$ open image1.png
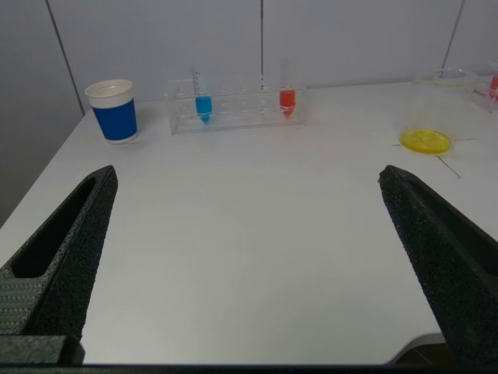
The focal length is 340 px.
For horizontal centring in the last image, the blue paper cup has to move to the right.
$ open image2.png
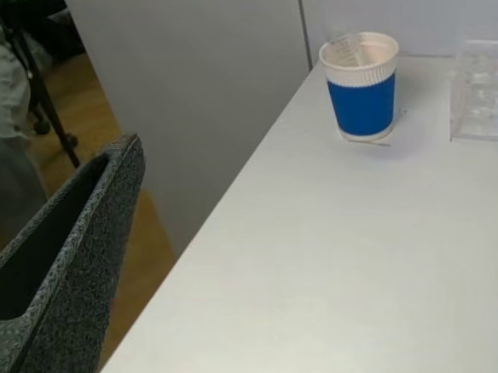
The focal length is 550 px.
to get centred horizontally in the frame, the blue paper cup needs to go left.
